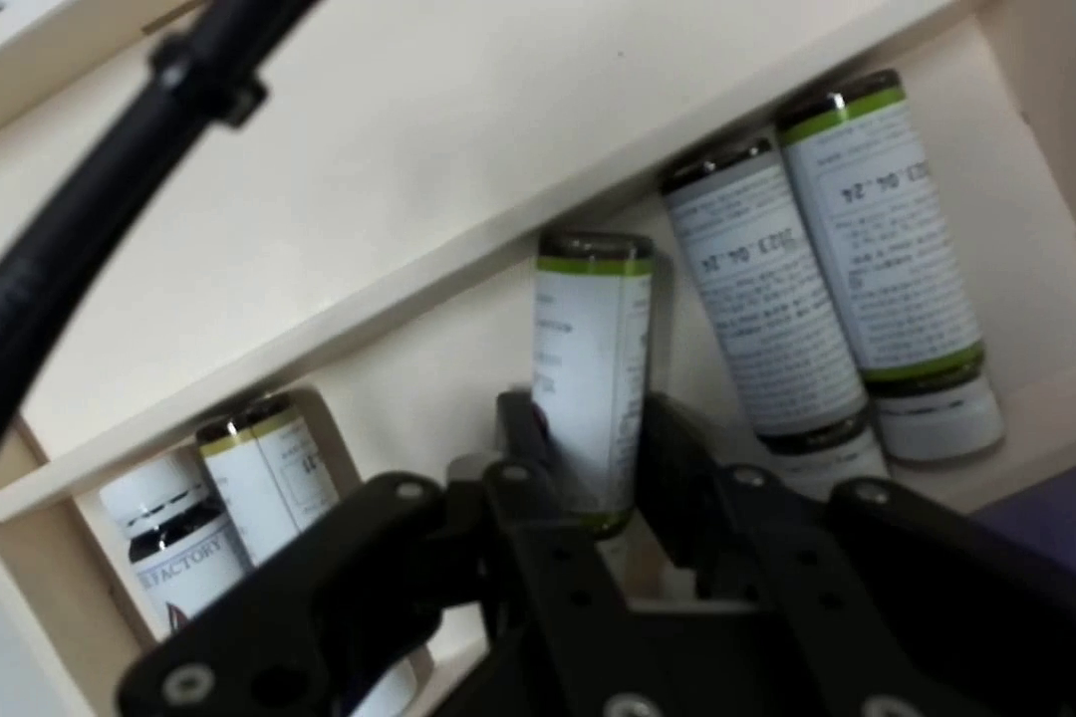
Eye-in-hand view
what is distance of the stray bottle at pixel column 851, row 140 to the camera Depth: 14.9 cm.
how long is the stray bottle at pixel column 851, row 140 Around 8.4 cm, longest side.
